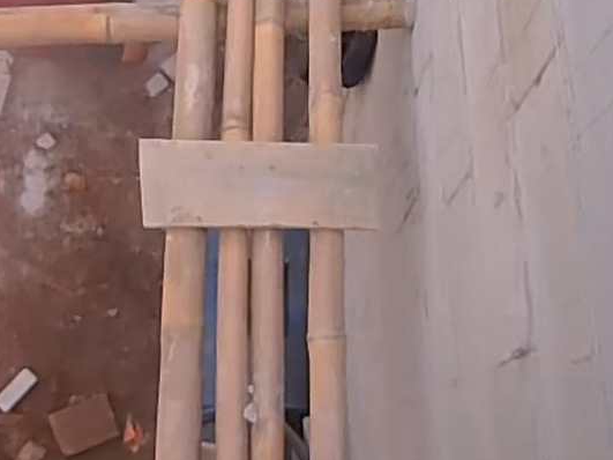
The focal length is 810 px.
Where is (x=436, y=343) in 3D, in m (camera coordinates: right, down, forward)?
(0.233, 0.204, 1.486)

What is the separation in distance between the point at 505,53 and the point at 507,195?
7.15 inches

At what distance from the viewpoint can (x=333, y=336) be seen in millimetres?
1474

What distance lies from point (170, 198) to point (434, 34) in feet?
1.865

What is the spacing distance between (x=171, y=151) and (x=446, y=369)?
61.7 cm

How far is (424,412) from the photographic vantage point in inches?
62.37

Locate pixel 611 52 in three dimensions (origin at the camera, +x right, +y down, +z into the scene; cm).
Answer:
(26.7, -15.6, 73.0)

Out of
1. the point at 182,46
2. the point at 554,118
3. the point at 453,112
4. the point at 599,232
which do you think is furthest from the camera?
the point at 182,46

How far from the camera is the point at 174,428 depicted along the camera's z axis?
1.375 meters

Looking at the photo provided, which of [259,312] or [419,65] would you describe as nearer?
[259,312]

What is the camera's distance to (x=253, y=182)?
1.481 meters

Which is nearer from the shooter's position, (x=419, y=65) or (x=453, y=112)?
(x=453, y=112)

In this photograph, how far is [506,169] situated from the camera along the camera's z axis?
1057 mm

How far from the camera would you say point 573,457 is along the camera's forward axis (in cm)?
85.3

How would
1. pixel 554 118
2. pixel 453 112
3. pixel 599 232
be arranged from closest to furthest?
1. pixel 599 232
2. pixel 554 118
3. pixel 453 112

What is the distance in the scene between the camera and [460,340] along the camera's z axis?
1316 mm

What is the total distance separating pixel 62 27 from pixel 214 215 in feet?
1.736

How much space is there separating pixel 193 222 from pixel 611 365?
0.859 metres

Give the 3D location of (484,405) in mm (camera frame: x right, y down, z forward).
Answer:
(251, 248, 1184)

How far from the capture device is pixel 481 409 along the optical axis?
1194mm

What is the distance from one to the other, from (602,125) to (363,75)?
1.812 metres

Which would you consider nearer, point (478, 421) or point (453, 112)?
point (478, 421)

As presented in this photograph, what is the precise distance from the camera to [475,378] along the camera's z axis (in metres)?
1.239
